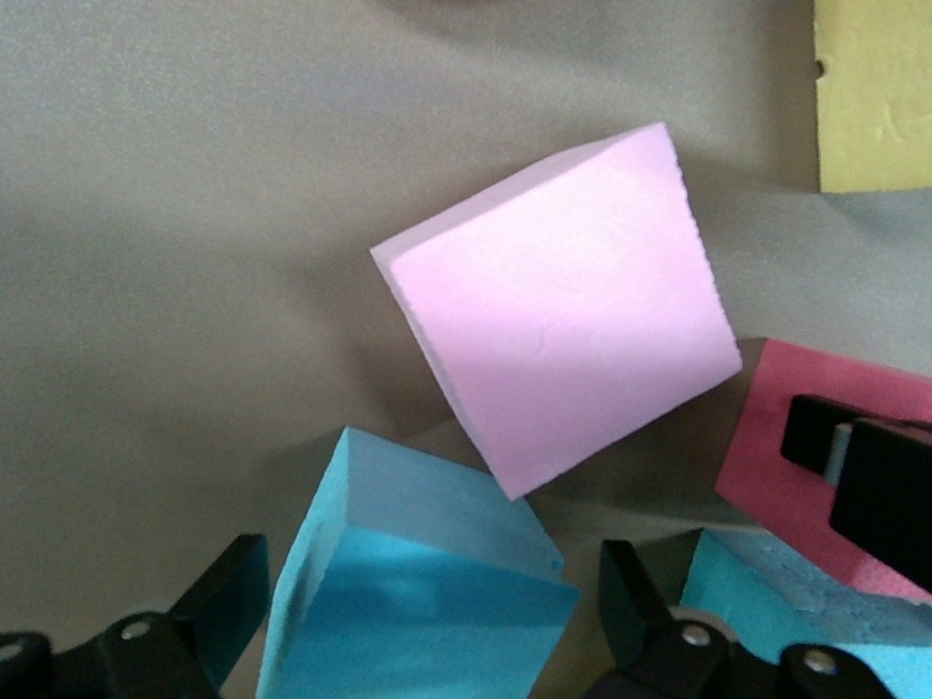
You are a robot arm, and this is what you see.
What distance is the light blue block seen at (418, 589) from the robot's fingertips?
Answer: Roughly 4.0cm.
